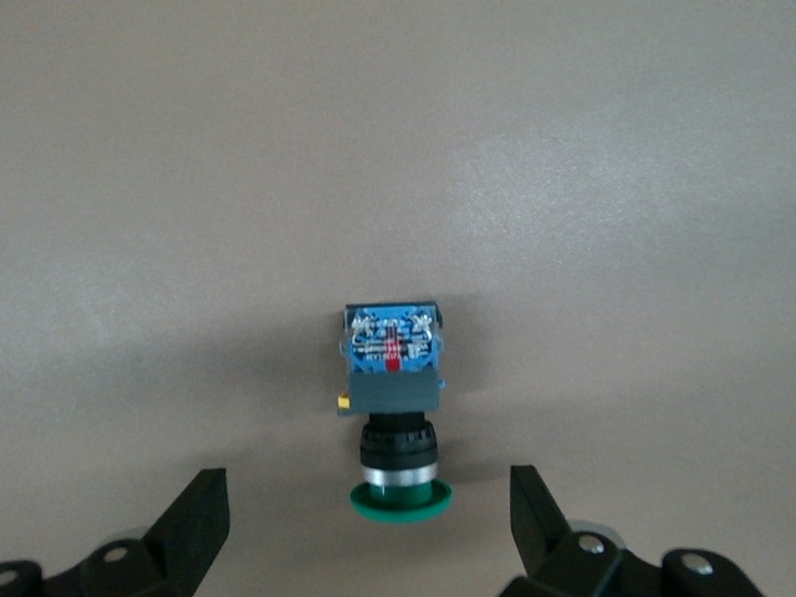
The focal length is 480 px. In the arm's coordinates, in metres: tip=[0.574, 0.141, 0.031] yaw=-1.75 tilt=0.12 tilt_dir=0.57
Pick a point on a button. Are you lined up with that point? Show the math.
Button: pixel (394, 404)
Where the gripper would land: (372, 465)
Gap right in the picture ≈ 0.008 m
Gap up in the picture ≈ 0.022 m
Picture right, in the arm's axes = (cos(yaw), sin(yaw)) = (cos(-1.75), sin(-1.75)) = (-0.178, -0.984)
Picture up, in the arm's axes = (-sin(yaw), cos(yaw)) = (0.984, -0.178)
Move = gap right * picture right + gap up * picture up = 0.008 * (-0.178, -0.984) + 0.022 * (0.984, -0.178) = (0.020, -0.012) m
Goal = tip + move = (0.574, 0.141) + (0.020, -0.012) = (0.594, 0.129) m
Length of the move = sqrt(0.020^2 + (-0.012)^2) = 0.023 m
Lined up (within 0.02 m)? 0.023 >= 0.02, so no
